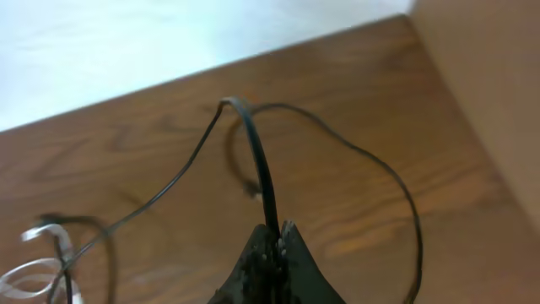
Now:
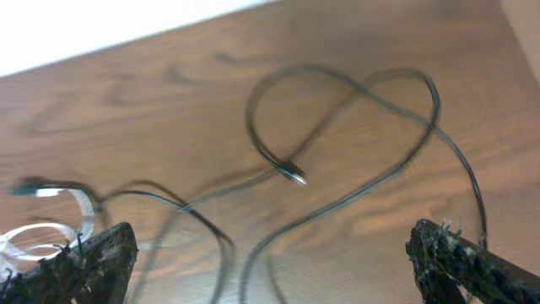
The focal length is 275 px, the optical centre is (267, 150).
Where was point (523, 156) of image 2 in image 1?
[461, 183]
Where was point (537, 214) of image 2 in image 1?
[477, 232]
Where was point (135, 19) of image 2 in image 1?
[135, 80]
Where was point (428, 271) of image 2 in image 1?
on the gripper
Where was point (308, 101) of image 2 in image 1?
[281, 143]
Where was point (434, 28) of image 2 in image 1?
[381, 80]
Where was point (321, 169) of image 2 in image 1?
[293, 200]
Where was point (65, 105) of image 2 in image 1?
[70, 153]
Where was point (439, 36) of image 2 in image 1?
[385, 87]
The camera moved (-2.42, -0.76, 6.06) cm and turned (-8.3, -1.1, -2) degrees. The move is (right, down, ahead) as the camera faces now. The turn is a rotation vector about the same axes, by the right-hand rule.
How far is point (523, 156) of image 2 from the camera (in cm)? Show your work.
Match in image 1: (461, 183)
Lens distortion: small
With the camera's turn undone = (461, 183) rotated by (8.3, 1.1, 2) degrees = (467, 150)
Shift in x = 467 - 523 = -56 px
Pixels from centre = 467 - 267 = 200 px
Depth = (focal length × move right - pixels from centre × move ahead) / shift = (275 × (-2.42) - 200 × 6.06) / (-56) = (-665.5 - 1212) / (-56) = -1877.5 / (-56) = 33.5 cm
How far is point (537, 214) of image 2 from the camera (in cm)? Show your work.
Match in image 1: (477, 232)
Lens distortion: small
With the camera's turn undone = (477, 232) rotated by (8.3, 1.1, 2) degrees = (476, 198)
Shift in x = 476 - 537 = -61 px
Pixels from centre = 476 - 267 = 209 px
Depth = (focal length × move right - pixels from centre × move ahead) / shift = (275 × (-2.42) - 209 × 6.06) / (-61) = (-665.5 - 1266.54) / (-61) = -1932.04 / (-61) = 31.7 cm
